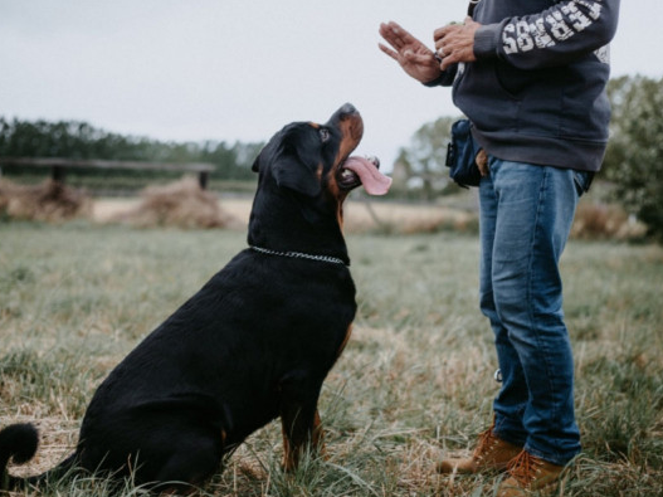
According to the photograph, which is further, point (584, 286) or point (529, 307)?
point (584, 286)

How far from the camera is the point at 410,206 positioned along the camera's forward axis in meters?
17.0

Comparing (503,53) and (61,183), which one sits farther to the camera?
(61,183)

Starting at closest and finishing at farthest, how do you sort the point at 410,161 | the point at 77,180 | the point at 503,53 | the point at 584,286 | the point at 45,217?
the point at 503,53 < the point at 584,286 < the point at 45,217 < the point at 77,180 < the point at 410,161

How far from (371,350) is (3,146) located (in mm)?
19008

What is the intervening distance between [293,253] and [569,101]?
1.26 metres

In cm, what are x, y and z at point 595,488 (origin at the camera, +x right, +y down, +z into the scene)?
(107, 97, 214)

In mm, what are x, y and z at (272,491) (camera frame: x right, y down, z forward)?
(-229, 941, 2070)

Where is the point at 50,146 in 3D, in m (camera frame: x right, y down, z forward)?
(-10.88, -3.95, 20.87)

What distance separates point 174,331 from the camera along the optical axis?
7.05ft

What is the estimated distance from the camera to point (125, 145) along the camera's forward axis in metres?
24.3

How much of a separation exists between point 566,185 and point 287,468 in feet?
5.15

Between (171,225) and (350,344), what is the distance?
11.1 meters

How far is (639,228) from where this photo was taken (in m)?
14.5

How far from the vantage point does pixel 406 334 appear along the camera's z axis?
4409 millimetres

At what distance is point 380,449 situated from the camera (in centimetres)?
240

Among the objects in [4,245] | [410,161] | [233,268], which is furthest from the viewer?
[410,161]

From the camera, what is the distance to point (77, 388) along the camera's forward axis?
2882 mm

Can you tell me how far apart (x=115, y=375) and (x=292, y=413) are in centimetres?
71

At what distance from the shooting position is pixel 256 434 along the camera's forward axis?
2705 mm

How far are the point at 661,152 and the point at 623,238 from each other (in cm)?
675

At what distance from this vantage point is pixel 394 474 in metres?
2.13
